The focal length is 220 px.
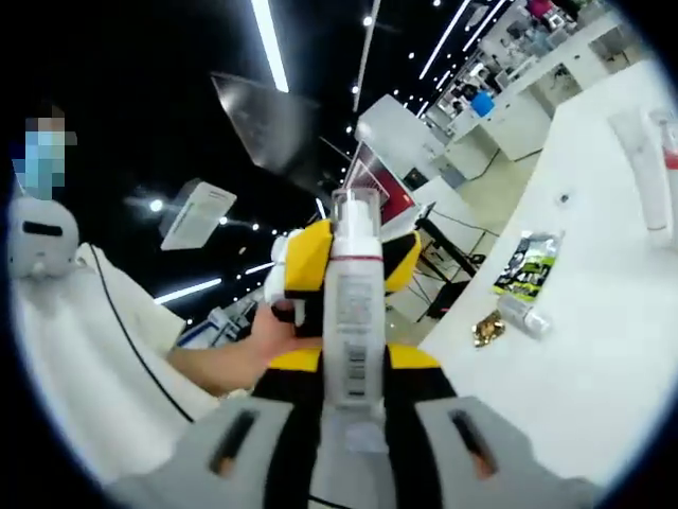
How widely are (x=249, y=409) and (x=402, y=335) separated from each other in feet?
7.30

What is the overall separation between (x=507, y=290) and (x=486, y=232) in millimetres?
2063

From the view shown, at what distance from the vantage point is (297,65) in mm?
2115

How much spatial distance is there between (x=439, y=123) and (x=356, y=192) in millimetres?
5657

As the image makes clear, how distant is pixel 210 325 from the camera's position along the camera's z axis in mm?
4524

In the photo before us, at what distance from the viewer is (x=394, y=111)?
14.083 feet

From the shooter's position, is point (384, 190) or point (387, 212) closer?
point (384, 190)

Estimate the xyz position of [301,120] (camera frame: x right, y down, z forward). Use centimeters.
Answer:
(-12.3, -30.8, 46.0)

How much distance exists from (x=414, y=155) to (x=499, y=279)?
15.046ft

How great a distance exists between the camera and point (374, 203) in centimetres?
12.0

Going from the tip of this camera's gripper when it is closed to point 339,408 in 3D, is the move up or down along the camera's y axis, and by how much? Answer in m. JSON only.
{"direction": "down", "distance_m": 0.020}

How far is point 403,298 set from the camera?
196.1cm

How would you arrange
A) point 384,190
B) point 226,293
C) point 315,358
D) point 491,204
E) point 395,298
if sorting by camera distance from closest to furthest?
point 315,358, point 384,190, point 395,298, point 491,204, point 226,293

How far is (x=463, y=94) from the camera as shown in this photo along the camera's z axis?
374.1 centimetres

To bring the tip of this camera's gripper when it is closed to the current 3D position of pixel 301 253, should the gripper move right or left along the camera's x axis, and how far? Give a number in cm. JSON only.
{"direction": "left", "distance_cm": 3.7}

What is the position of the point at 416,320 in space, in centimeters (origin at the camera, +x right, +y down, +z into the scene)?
(61.3, 68.7, 198.7)

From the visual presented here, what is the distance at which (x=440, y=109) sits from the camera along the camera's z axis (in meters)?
4.34

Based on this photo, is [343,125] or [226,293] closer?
[343,125]

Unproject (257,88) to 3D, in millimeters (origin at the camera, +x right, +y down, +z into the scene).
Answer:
(-221, -374, 385)

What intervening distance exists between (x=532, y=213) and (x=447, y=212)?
5.498 feet

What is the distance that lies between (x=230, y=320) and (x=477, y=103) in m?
6.51

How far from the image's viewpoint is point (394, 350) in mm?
97

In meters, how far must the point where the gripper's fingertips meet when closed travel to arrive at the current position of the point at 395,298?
1.92

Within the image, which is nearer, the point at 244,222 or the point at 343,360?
the point at 343,360

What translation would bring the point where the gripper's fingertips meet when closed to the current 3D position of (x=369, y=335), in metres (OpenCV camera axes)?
(-0.004, -0.015, -0.029)

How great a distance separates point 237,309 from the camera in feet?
16.39

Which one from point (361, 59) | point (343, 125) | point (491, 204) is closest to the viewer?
point (491, 204)
